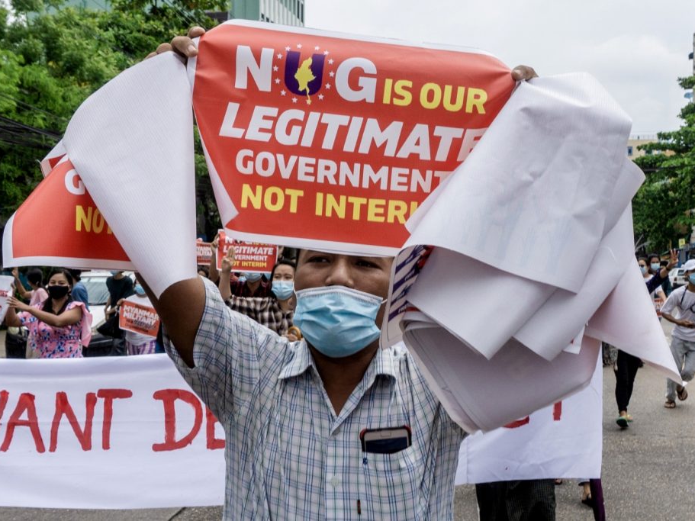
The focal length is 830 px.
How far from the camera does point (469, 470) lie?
424 cm

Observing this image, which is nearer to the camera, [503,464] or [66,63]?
[503,464]

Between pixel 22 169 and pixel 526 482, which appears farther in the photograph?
pixel 22 169

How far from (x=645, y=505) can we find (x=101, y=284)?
1146 centimetres

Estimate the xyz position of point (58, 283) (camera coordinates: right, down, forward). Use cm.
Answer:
(-259, 20, 741)

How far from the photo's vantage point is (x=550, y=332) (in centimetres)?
146

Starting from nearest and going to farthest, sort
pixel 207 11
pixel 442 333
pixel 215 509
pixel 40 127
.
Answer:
1. pixel 442 333
2. pixel 215 509
3. pixel 40 127
4. pixel 207 11

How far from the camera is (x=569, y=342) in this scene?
148cm

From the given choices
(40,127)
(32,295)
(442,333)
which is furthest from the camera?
(40,127)

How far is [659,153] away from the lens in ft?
142

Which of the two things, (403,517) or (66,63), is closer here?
(403,517)

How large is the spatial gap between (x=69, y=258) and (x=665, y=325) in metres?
22.3

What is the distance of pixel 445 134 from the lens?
6.04 ft

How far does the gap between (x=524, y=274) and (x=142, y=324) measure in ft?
25.2

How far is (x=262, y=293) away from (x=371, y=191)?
6.84 meters

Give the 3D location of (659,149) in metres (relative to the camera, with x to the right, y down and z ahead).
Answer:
(15.84, -5.62, 41.86)

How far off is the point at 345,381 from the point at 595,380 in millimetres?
2774

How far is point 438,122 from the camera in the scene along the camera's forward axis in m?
1.84

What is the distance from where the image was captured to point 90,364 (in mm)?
4703

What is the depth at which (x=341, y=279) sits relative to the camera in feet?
6.36

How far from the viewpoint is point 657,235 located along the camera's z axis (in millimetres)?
56673

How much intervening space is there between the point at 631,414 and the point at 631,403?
0.77 metres

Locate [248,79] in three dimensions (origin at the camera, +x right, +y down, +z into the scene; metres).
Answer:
(-0.22, -0.40, 1.83)
